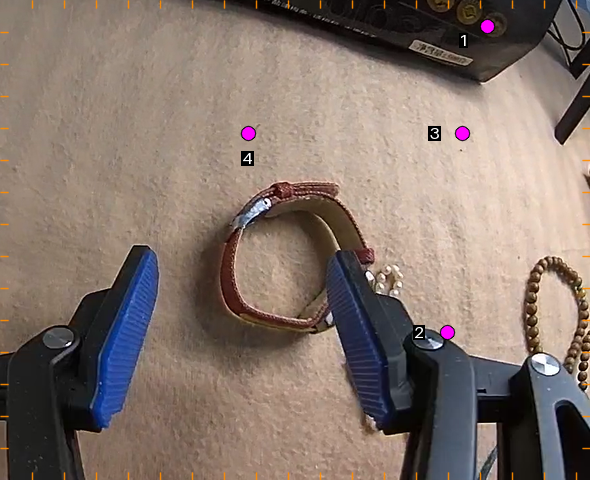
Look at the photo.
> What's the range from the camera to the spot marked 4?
Around 0.18 m
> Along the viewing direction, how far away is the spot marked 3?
Around 0.23 m
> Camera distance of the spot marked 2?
Around 0.19 m
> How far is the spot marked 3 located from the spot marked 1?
Around 0.07 m
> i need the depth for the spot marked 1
Around 0.21 m
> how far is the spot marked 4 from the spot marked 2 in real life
Around 0.13 m
